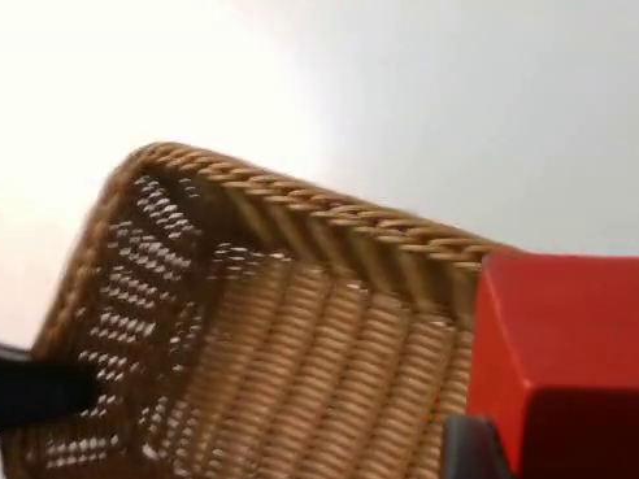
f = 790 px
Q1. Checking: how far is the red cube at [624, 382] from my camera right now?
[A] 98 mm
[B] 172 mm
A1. [A] 98 mm

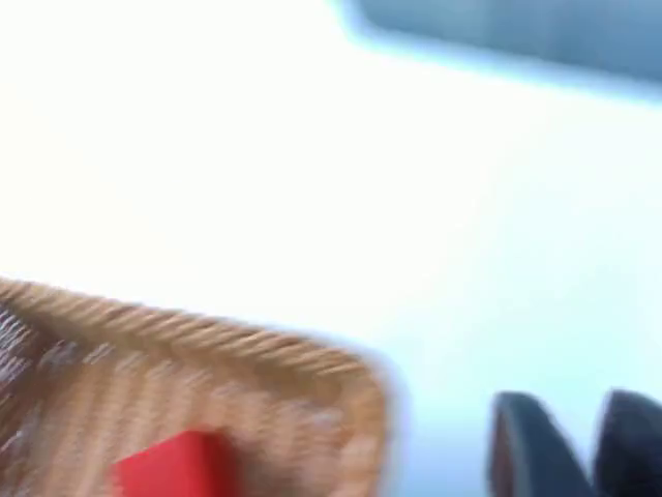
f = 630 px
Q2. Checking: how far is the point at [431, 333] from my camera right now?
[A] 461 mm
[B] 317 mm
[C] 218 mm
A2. [A] 461 mm

